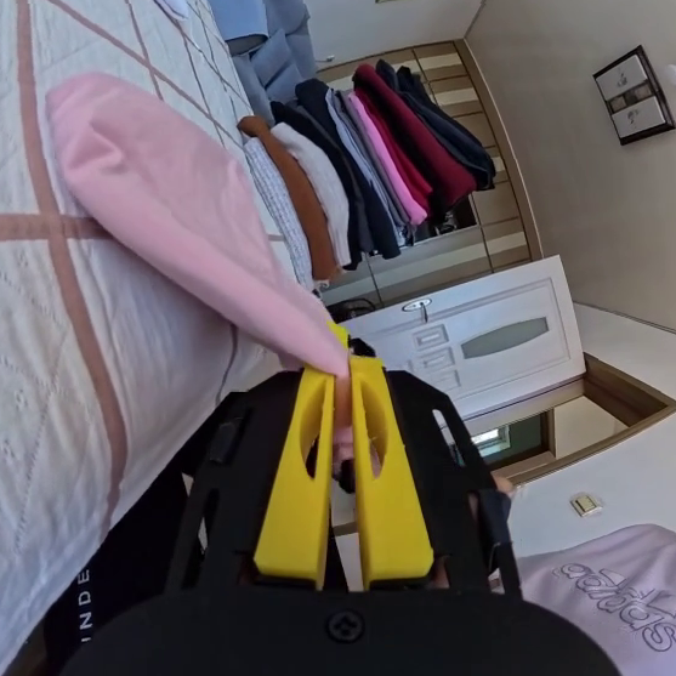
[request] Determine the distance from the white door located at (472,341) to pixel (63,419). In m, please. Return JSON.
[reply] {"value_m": 2.28}
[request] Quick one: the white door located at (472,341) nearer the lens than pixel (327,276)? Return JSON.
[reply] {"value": false}
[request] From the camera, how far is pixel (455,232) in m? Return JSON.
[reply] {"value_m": 3.50}
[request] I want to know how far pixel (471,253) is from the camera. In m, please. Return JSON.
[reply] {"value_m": 3.52}
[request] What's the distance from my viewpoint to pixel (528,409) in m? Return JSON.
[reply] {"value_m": 2.20}
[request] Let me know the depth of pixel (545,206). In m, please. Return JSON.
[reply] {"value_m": 3.13}
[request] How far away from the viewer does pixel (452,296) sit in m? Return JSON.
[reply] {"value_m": 2.13}
